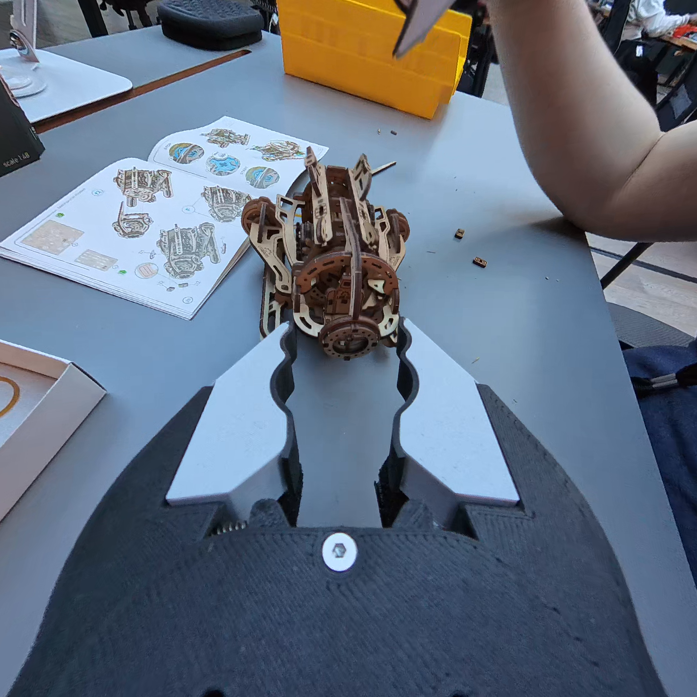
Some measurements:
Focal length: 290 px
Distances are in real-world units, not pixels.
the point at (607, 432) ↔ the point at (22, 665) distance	31.6 cm
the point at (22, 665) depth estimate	10.5 cm
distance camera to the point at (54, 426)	13.5 cm
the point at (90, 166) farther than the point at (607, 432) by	7.1 cm
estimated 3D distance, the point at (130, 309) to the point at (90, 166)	18.8 cm
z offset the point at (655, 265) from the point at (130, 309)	159.7 cm
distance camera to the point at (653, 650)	13.7 cm
